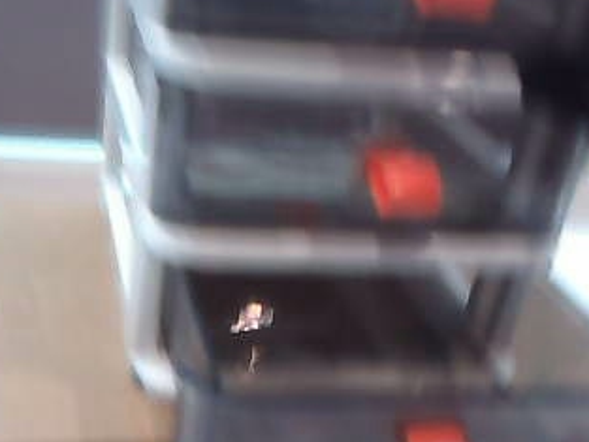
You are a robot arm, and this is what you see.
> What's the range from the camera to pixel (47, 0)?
Somewhere near 61.1 cm.
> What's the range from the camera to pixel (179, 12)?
Somewhere near 22.9 cm.
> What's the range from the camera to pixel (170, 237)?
Somewhere near 24.9 cm.
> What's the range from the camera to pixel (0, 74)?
Somewhere near 62.4 cm.
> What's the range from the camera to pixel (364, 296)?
Somewhere near 30.1 cm.
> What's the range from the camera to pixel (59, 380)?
Somewhere near 26.5 cm.
